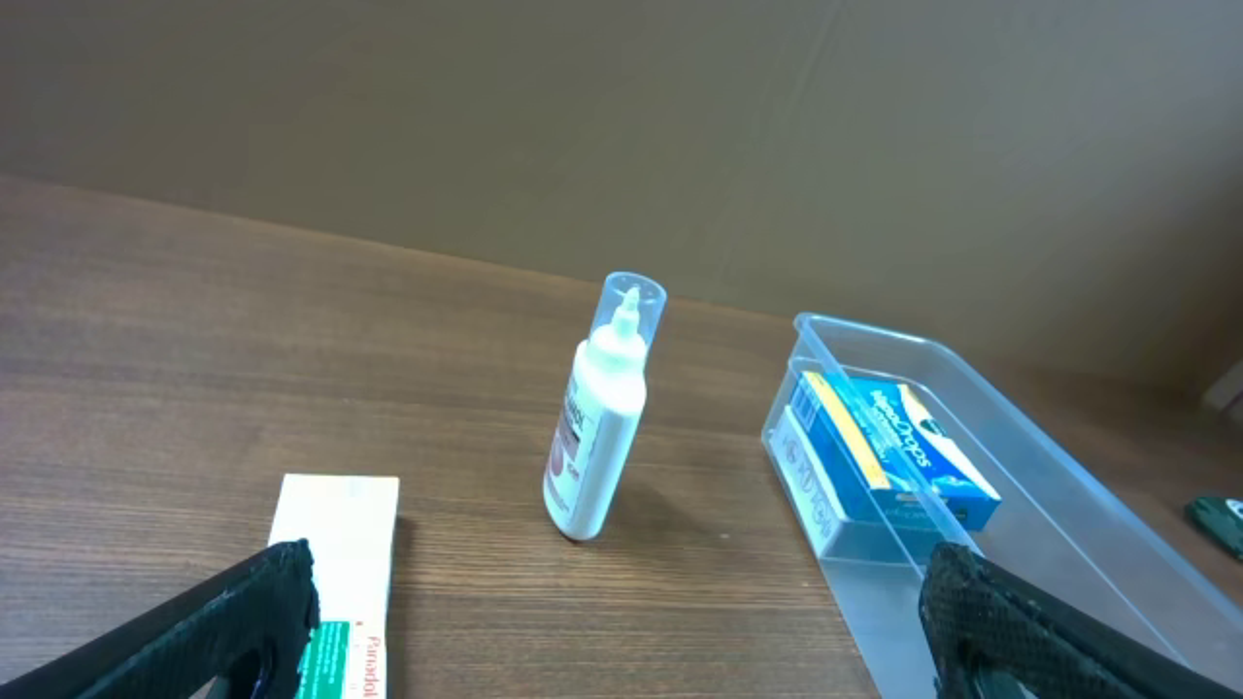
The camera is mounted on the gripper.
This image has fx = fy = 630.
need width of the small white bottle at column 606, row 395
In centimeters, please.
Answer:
3.7 centimetres
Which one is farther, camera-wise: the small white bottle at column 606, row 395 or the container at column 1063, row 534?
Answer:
the container
